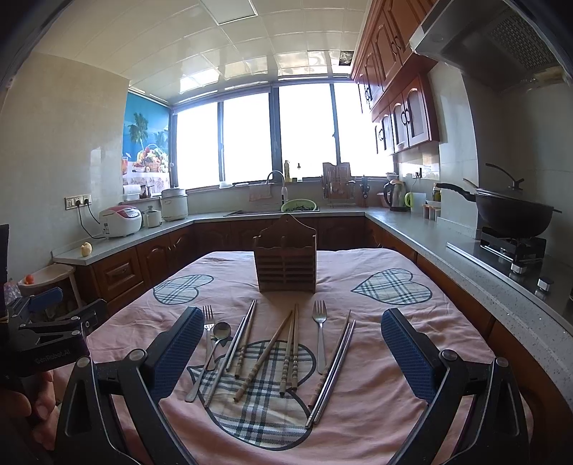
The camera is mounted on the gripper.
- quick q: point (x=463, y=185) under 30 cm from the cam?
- no
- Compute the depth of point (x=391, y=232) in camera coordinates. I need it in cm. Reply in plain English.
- Looks like 97.2 cm.
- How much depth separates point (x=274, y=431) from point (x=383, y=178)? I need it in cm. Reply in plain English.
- 190.7 cm farther.
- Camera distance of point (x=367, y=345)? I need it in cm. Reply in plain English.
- 31.1 cm, roughly.
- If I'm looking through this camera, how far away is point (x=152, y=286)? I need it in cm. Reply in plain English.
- Point (x=152, y=286) sits about 122.3 cm away.
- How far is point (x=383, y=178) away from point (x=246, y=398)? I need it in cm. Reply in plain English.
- It comes to 230.0 cm.
